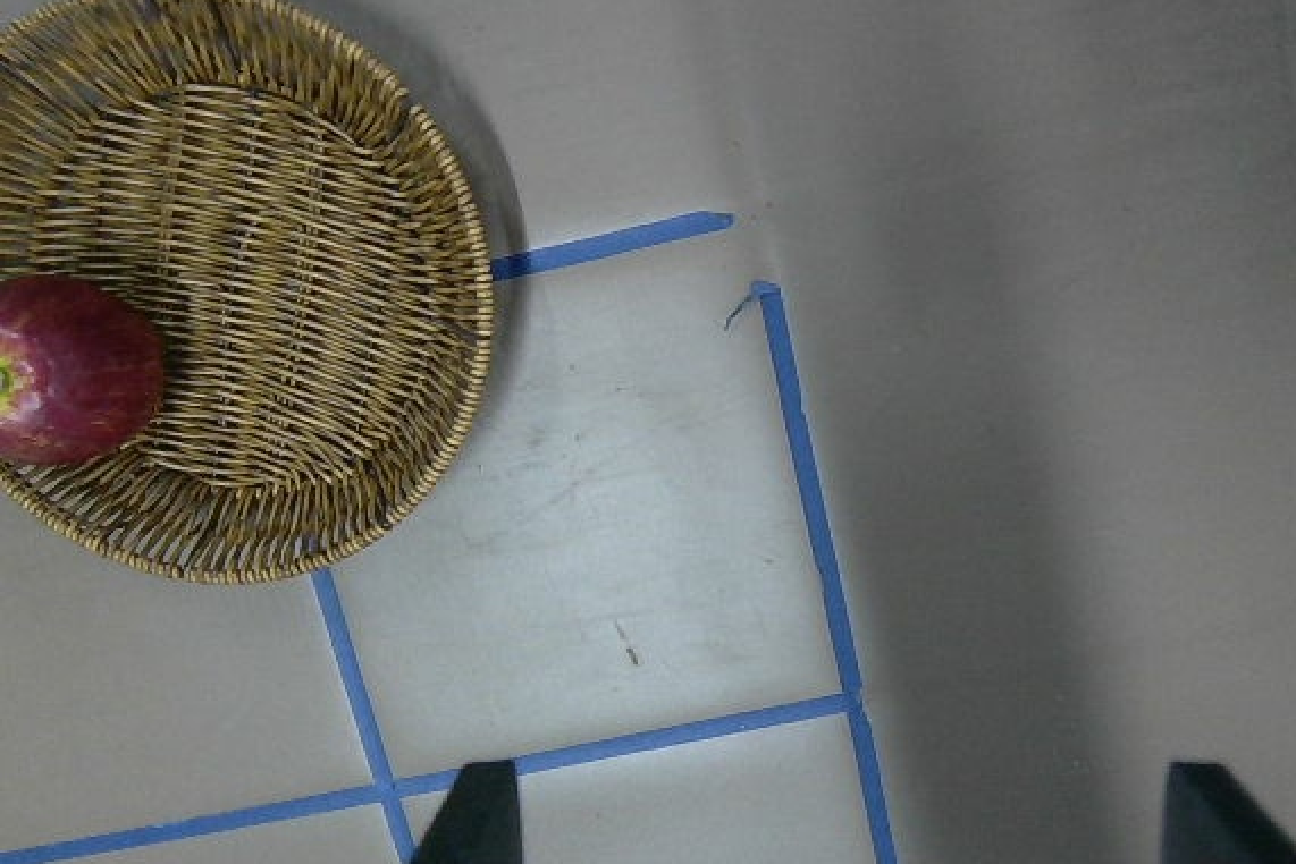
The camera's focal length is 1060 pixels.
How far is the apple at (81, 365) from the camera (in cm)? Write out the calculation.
Actual size ≈ 7.5 cm
Opposite edges: (81, 280), (81, 461)
Size in the image = 461 − 280 = 181 px
Depth = focal length × actual size ÷ size in the image = 1060 × 7.5 ÷ 181 = 43.9 cm
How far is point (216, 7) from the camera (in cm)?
42.1
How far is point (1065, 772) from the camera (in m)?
0.522
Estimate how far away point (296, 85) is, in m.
0.447
